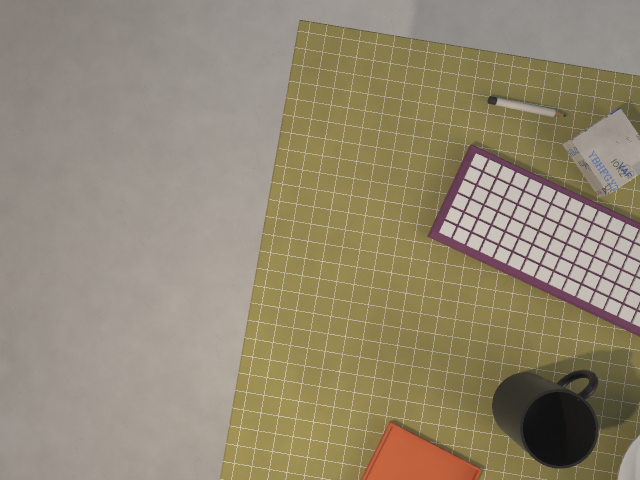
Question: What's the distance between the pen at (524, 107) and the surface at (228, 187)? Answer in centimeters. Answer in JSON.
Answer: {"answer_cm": 81.0}

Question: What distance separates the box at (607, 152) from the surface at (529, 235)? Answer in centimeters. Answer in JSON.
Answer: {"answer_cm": 14.1}

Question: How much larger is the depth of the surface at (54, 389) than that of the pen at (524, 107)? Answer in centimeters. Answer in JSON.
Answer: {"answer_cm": 62.5}

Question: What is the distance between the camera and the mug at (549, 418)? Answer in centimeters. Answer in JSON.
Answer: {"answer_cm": 73.5}

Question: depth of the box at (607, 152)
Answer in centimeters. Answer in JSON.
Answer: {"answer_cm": 72.7}

